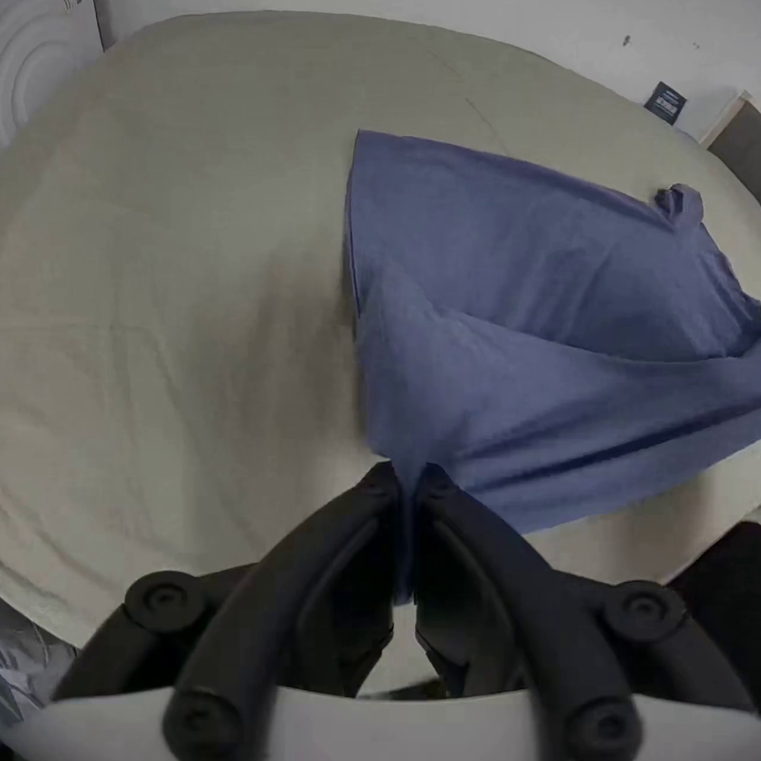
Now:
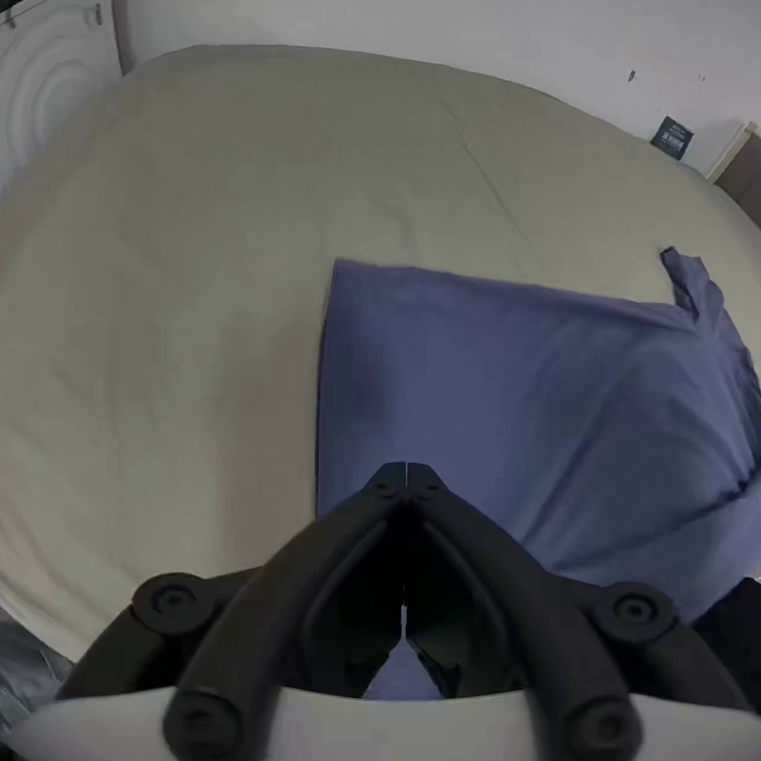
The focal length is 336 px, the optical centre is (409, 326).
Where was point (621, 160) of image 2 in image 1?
[617, 119]
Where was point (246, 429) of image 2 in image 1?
[273, 374]
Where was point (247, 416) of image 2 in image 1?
[273, 361]
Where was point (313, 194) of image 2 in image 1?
[323, 141]
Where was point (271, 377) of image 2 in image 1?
[296, 318]
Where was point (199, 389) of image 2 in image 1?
[218, 337]
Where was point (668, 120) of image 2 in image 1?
[662, 85]
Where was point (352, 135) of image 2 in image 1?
[357, 87]
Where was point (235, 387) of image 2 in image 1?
[258, 331]
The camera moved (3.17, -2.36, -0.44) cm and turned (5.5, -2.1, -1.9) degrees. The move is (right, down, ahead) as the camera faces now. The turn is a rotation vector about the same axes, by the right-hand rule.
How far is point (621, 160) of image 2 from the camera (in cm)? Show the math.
Match in image 1: (617, 119)
Lens distortion: too large to triangulate
Depth ≈ 62.9 cm
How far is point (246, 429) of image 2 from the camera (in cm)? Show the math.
Match in image 1: (273, 374)
Lens distortion: too large to triangulate
Depth ≈ 21.3 cm
